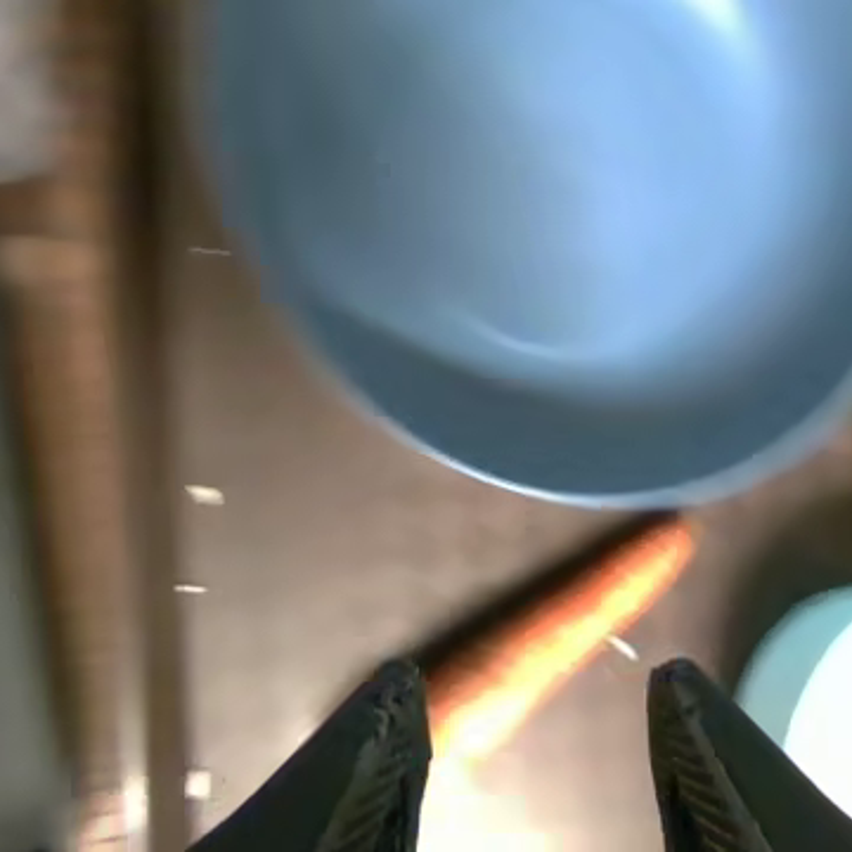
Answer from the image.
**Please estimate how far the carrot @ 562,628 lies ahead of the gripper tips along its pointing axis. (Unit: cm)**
~10.1 centimeters

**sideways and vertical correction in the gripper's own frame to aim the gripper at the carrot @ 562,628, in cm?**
Right by 0.9 centimeters and down by 7.6 centimeters

